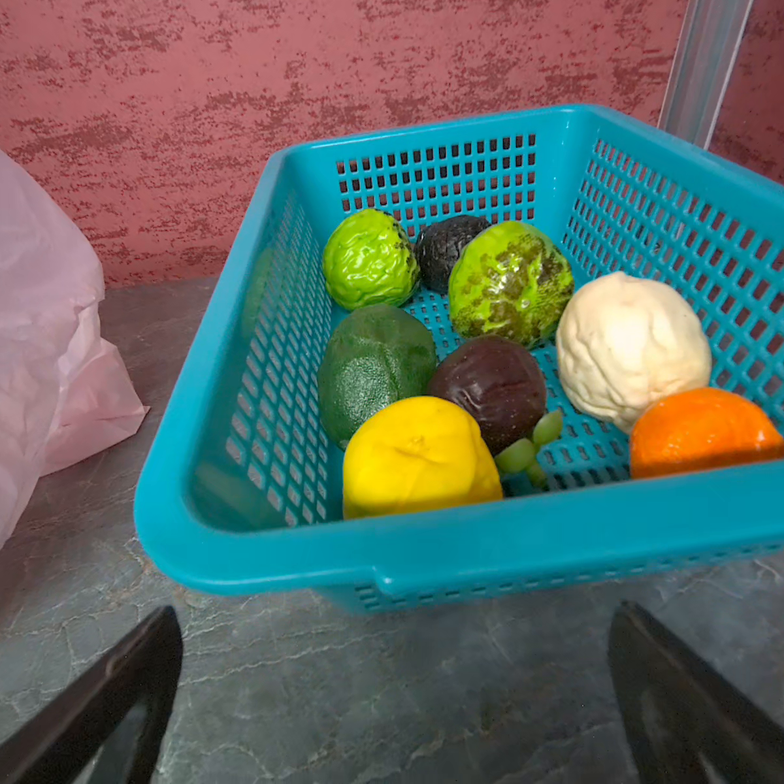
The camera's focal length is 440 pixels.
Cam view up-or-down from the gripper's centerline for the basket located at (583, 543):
Up
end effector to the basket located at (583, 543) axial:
0.2in
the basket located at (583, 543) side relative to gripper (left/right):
Right
